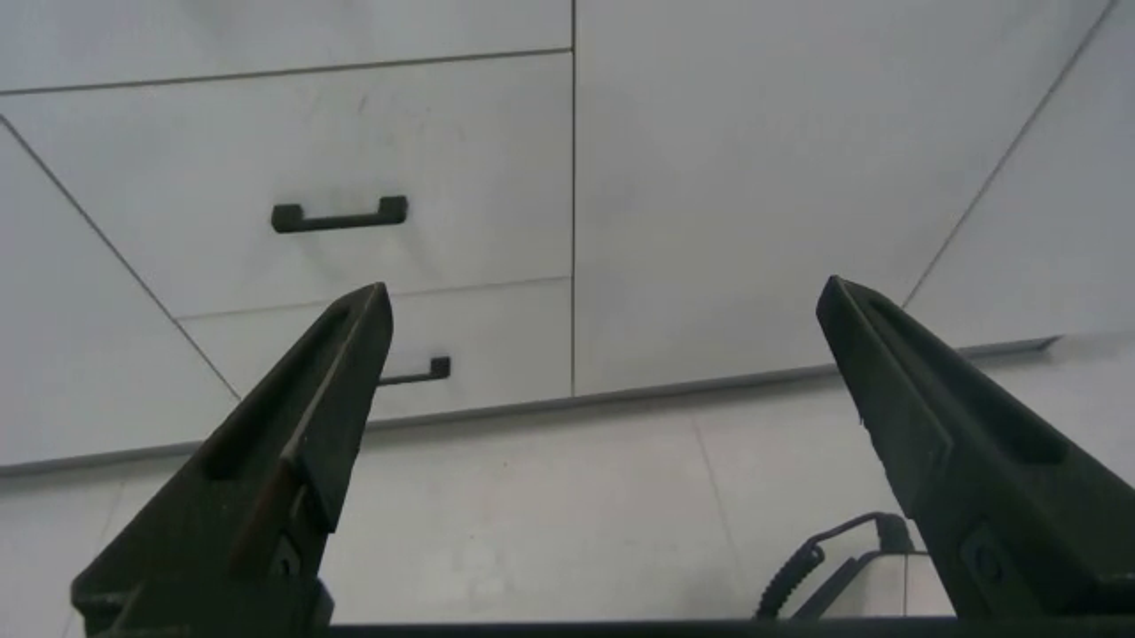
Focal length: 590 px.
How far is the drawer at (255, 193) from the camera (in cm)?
43.6
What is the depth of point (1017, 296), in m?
0.687
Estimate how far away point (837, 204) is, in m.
0.526
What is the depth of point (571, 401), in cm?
81.9
